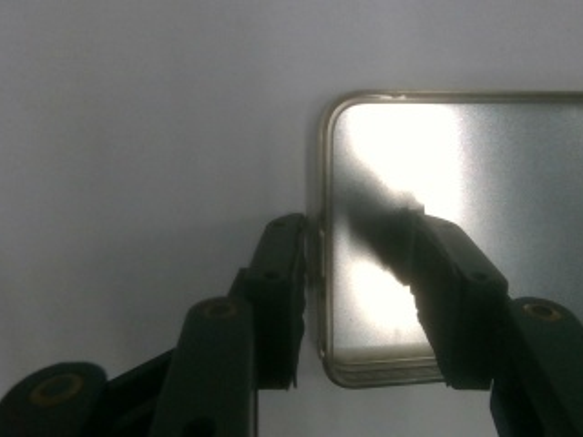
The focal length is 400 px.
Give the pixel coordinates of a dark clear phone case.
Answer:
(521, 219)

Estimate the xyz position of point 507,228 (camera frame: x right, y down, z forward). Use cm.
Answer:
(6.3, 0.3, 11.1)

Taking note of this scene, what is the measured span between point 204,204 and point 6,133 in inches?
1.92

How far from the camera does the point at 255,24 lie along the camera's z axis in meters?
0.095

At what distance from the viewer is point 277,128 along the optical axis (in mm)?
101

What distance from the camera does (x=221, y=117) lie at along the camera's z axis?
0.100 m

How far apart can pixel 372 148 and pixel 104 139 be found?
2.64 inches

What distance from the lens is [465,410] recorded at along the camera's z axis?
4.95 inches

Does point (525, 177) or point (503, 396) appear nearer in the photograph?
point (503, 396)

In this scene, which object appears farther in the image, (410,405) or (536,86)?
(410,405)

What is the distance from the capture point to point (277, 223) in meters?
0.103

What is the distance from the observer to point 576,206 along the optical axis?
11.0cm

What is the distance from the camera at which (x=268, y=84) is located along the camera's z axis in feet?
0.323

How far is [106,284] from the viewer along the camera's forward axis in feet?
0.365

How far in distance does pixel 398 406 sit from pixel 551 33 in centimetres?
11.8

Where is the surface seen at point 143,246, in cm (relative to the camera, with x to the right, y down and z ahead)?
(-3.9, 0.8, 10.9)

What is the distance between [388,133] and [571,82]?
0.170ft

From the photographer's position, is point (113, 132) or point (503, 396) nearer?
point (503, 396)
